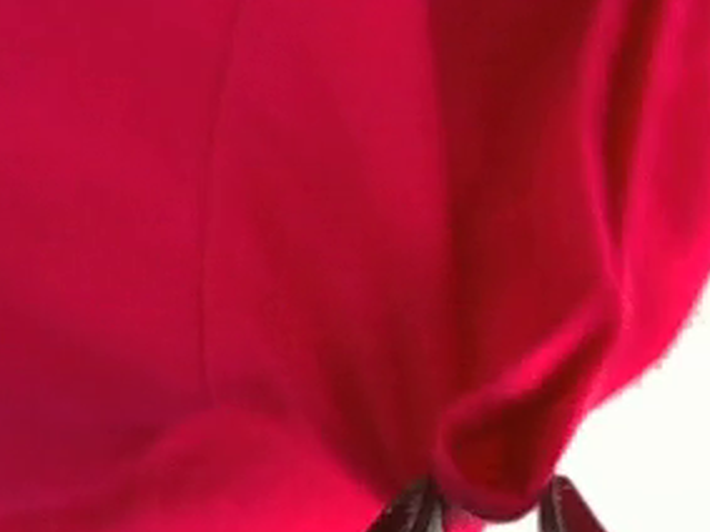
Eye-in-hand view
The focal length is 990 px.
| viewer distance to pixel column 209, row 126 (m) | 0.154 |
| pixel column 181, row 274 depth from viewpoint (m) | 0.154 |
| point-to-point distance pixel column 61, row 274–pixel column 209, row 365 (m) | 0.025 |
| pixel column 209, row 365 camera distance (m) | 0.157 |
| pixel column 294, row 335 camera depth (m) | 0.159 |
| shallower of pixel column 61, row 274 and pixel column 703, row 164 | pixel column 61, row 274 |
